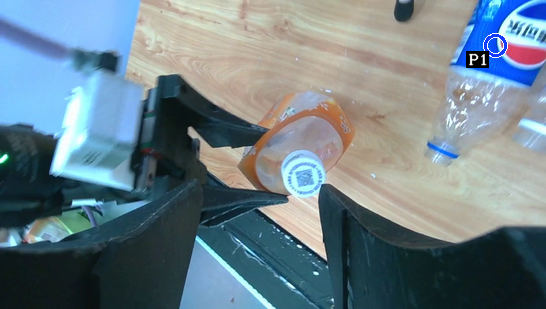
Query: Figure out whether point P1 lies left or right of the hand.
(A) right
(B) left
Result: A
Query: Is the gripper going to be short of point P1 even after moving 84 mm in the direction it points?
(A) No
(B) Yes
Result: B
